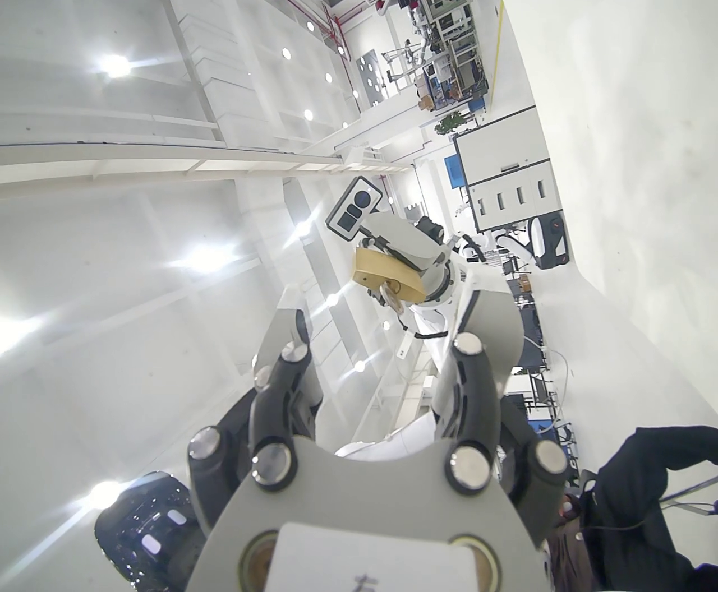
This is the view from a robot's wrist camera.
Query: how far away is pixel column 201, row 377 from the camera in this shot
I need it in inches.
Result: 99.0 in
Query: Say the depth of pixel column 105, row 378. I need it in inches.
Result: 72.8 in
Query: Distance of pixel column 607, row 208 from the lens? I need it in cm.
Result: 30.3 cm
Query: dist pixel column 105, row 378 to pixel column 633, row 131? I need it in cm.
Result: 287.3 cm
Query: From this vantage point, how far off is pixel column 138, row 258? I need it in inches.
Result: 86.4 in
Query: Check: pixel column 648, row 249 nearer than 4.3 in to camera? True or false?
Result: false
